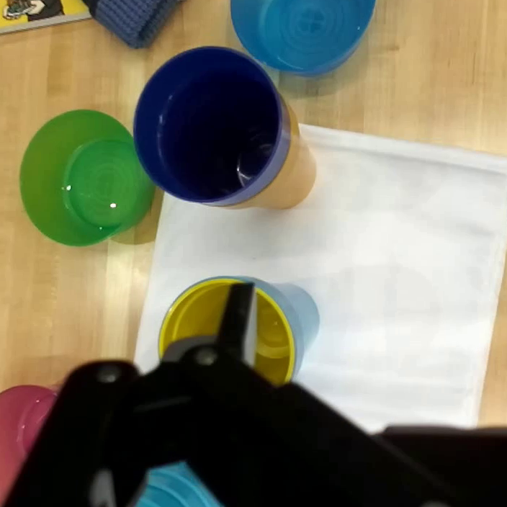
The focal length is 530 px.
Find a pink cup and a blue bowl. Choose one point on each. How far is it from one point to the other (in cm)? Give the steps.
Pink cup: pixel (5, 440), depth ≈ 50.2 cm
Blue bowl: pixel (306, 30), depth ≈ 47.5 cm
Difference in the image plane ≈ 47.5 cm
Depth difference = 50.2 - 47.5 = 2.7 cm
Straight-line distance = √(difference in the image plane² + depth difference²) = √(47.5² + 2.7²) = 47.6 cm
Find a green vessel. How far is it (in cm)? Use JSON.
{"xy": [86, 178], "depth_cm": 51.4}
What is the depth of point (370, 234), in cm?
45.8
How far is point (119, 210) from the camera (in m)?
0.500
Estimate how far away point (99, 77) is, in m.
0.528
